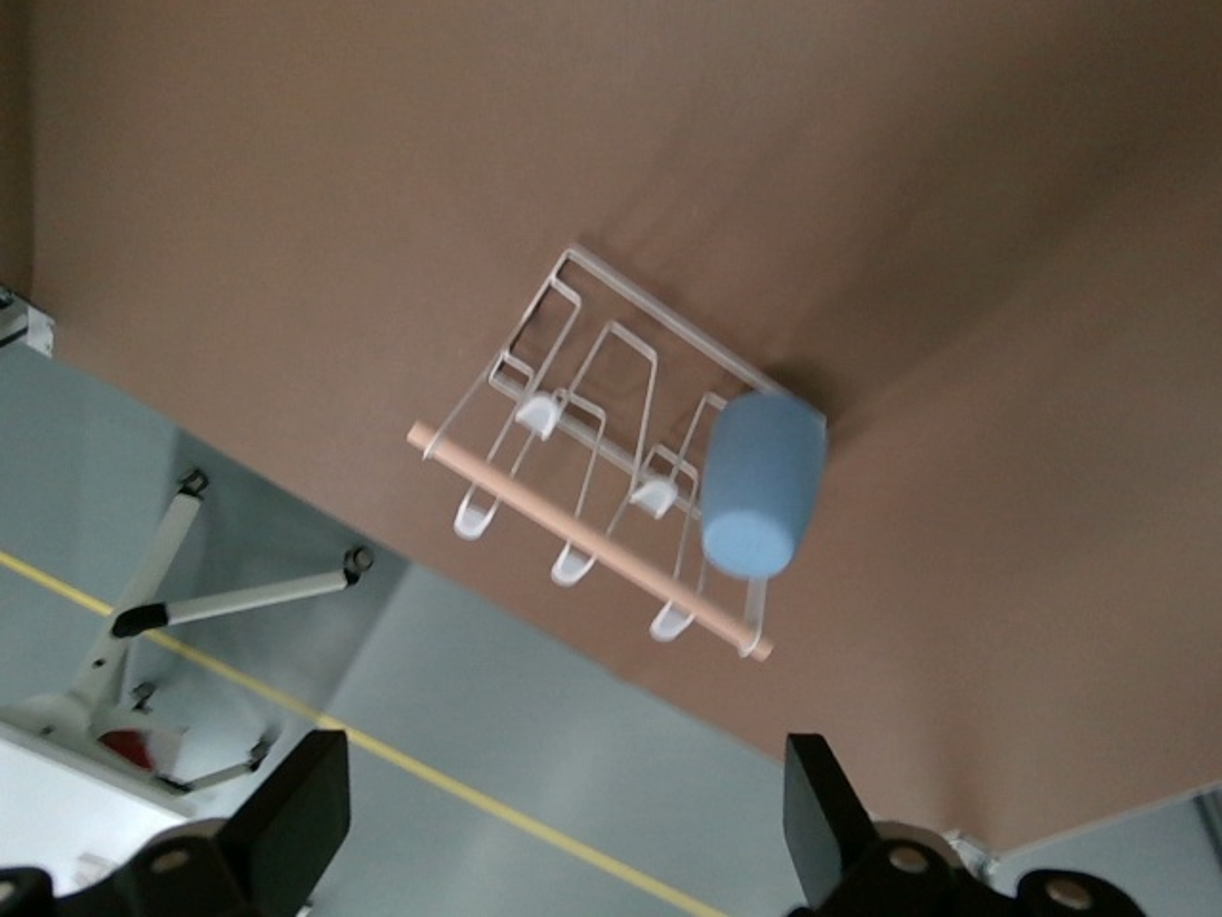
The real-world width of the small light-blue plastic cup is close to 7 centimetres.
